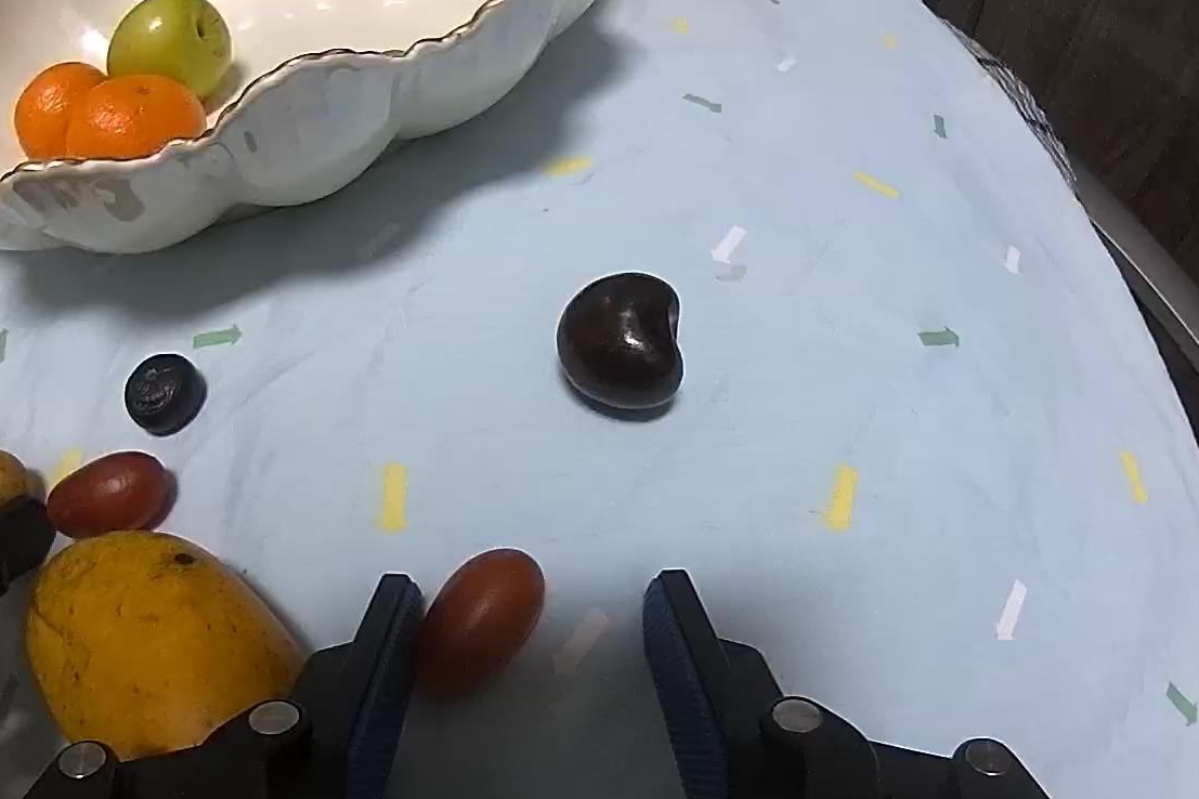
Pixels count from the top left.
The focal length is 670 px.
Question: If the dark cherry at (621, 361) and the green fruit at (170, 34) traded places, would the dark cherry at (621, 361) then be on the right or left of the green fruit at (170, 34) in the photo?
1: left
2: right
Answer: 1

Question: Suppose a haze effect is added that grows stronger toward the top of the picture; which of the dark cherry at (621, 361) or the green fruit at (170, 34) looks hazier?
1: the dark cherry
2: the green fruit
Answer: 2

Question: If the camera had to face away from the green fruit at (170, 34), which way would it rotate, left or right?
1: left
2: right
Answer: 2

